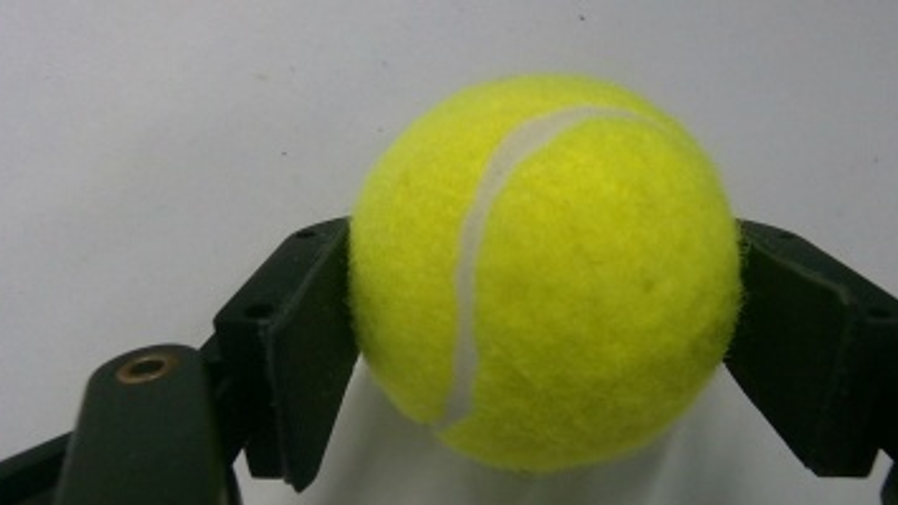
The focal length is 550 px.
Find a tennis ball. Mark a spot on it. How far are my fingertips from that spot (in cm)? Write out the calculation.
Where the fingertips would meet: at (525, 280), depth ≈ 10.8 cm
Tennis ball: at (544, 282), depth ≈ 7.0 cm
Ahead = object depth − fingertip depth = 7.0 − 10.8 = -3.8 cm
Right of the fingertips ≈ 0.1 cm
Down from the fingertips ≈ 0.2 cm
Straight-line distance = √(ahead² + right² + down²) = √((-3.8)² + 0.1² + 0.2²) = 3.8 cm
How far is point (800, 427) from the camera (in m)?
0.08
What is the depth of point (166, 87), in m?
0.15
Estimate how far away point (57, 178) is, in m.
0.13
